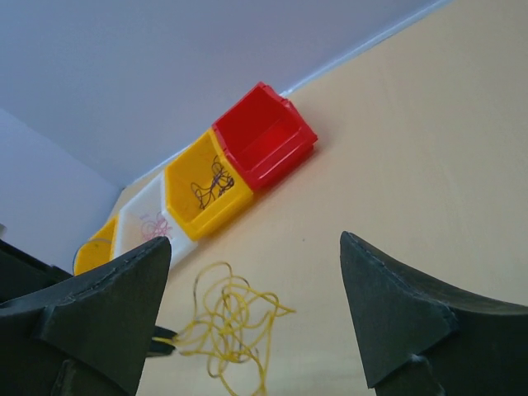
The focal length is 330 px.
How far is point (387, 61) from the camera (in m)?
0.513
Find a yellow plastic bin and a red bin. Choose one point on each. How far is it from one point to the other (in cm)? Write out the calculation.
Yellow plastic bin: pixel (206, 191), depth ≈ 60.9 cm
Red bin: pixel (265, 138), depth ≈ 59.9 cm
Offset across the image ≈ 14.7 cm
Depth offset = 60.9 - 59.9 = 1.0 cm
Distance = √(offset across the image² + depth offset²) = √(14.7² + 1.0²) = 14.7 cm
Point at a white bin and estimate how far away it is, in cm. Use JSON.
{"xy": [145, 219], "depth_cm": 63.6}
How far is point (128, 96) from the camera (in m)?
0.751
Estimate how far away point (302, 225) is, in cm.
41.0
